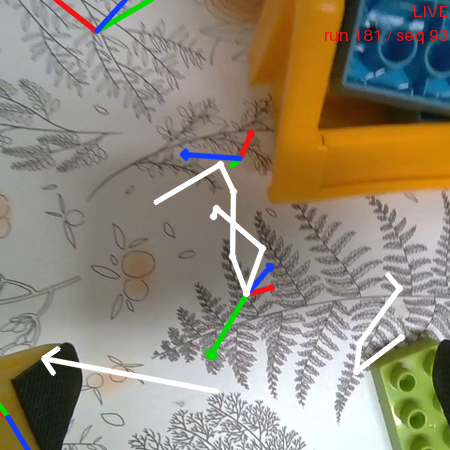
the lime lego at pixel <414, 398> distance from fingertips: 9.7 centimetres
